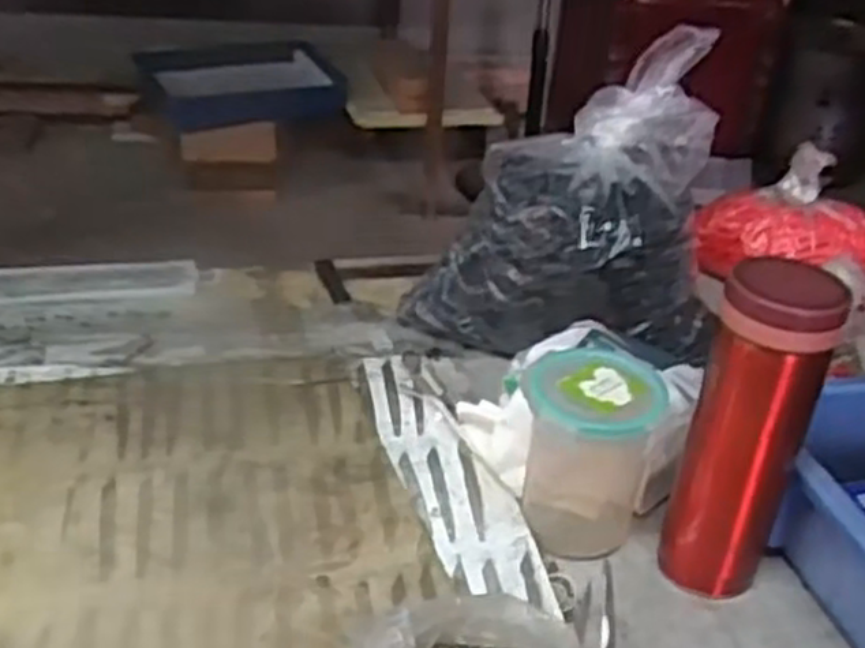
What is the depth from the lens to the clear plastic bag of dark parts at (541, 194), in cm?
72.7
